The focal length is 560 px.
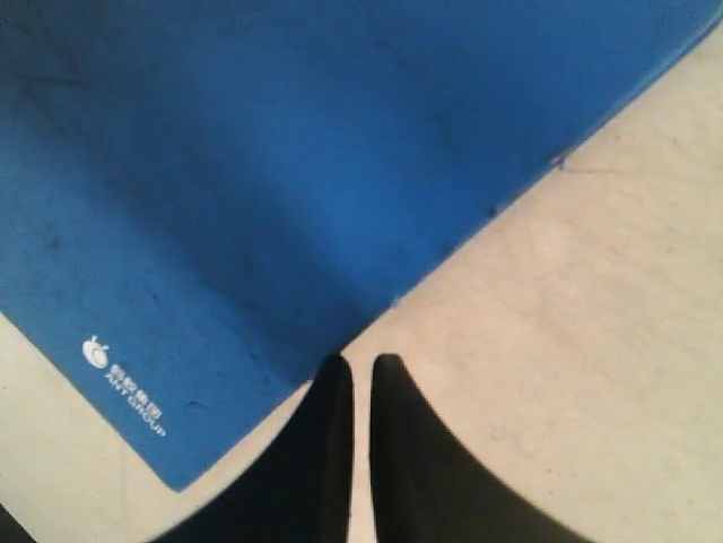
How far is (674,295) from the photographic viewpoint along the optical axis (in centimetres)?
10.1

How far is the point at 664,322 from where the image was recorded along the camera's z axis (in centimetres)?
10.3

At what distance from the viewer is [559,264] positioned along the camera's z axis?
0.108 metres

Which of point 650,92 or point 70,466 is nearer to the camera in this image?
point 650,92

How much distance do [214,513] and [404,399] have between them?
3.9 centimetres

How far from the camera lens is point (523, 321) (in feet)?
0.381

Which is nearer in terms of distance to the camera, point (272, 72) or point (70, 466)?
point (272, 72)

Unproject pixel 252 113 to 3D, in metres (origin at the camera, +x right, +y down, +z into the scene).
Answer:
(-0.020, -0.025, 0.106)

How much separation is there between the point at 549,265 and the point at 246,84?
68 millimetres

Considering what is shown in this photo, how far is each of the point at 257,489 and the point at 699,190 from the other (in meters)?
0.083

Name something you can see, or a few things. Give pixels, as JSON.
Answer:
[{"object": "binder", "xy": [282, 170]}]

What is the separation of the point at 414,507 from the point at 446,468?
1.1 centimetres

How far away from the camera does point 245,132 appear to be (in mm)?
108

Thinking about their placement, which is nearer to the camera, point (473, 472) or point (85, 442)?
point (473, 472)

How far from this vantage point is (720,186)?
9.2 cm

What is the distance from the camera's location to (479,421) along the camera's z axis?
0.130 metres

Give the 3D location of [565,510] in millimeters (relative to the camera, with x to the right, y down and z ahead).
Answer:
(47, 60, 128)

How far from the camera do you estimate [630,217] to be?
3.92 inches
